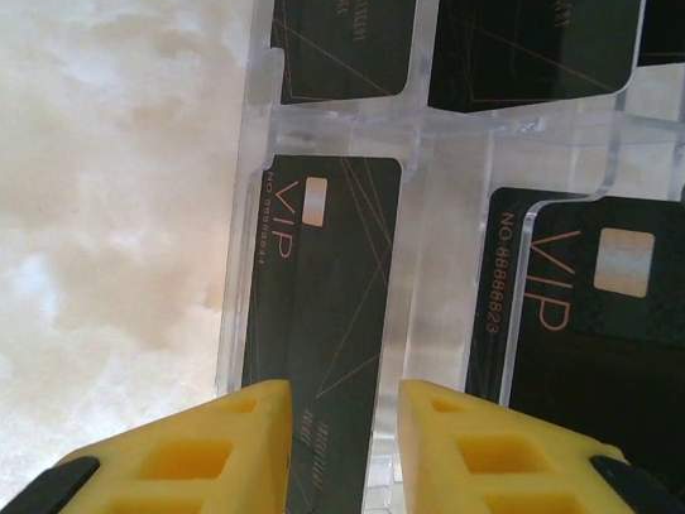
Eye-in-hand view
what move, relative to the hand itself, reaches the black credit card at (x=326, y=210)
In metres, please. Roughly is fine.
Left by 0.00m, up by 0.03m, forward by 0.03m.

